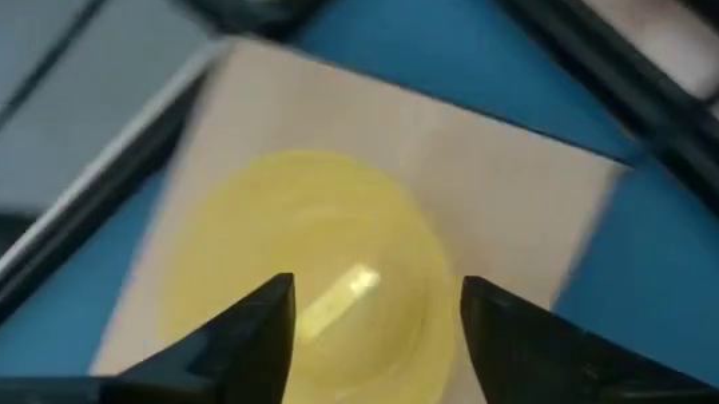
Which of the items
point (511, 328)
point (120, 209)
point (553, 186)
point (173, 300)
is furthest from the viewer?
point (120, 209)

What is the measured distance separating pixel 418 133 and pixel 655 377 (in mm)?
154

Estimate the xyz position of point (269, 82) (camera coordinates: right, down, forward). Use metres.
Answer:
(-0.049, -0.064, 0.233)

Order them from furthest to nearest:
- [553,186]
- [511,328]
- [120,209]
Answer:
[120,209], [553,186], [511,328]

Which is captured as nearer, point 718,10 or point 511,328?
point 511,328

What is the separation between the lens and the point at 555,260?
0.17 metres

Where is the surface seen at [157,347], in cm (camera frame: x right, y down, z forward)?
(-11.3, 8.1, 23.1)

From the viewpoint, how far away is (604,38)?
0.21 m

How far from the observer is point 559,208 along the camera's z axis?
178 millimetres

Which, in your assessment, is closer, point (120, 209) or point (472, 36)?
point (472, 36)

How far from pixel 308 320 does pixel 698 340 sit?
17.5cm

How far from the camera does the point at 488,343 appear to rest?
90 millimetres

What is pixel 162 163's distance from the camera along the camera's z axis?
31.6cm

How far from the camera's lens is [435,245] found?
0.19 m

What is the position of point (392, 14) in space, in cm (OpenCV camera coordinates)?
(2.0, -11.5, 26.9)

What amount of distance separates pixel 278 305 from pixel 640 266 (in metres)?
0.19

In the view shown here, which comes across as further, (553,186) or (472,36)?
(472,36)

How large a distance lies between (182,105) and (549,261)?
247 millimetres

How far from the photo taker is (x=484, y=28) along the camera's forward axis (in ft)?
0.82

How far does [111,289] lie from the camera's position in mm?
324

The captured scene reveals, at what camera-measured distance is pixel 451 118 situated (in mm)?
199

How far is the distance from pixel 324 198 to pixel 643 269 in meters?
0.15

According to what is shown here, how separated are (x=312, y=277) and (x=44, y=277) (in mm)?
294
